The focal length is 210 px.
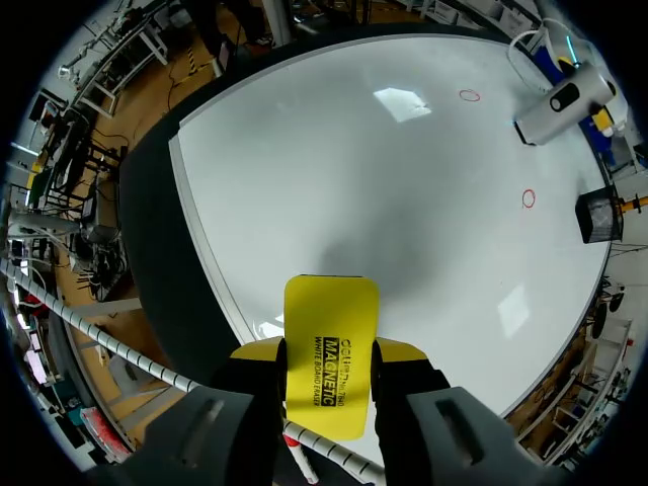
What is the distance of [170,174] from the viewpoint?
197 millimetres

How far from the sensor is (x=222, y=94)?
0.663 ft

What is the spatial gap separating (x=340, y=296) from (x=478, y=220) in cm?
17.1

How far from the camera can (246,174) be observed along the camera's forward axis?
0.190 meters

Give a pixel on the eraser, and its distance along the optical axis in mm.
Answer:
(331, 354), 94 mm

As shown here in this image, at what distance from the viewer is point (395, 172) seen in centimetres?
18.3

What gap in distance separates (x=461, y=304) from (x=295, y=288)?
0.533 ft

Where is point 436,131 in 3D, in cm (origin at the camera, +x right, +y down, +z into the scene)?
(11.6, -12.6, 18.4)

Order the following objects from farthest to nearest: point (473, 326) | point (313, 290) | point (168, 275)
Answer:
point (168, 275) > point (473, 326) > point (313, 290)

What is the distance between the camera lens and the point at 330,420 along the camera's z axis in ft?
0.292

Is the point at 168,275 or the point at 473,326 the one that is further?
the point at 168,275

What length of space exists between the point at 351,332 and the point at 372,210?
0.116 m

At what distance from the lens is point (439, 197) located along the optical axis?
179mm

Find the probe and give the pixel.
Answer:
(553, 111)

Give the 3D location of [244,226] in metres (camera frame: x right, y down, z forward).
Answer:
(-0.078, -0.020, 0.186)

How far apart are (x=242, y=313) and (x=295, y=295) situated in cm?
11.0

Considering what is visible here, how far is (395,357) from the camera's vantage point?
8.1 cm

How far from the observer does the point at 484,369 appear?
0.531ft

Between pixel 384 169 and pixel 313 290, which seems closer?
pixel 313 290
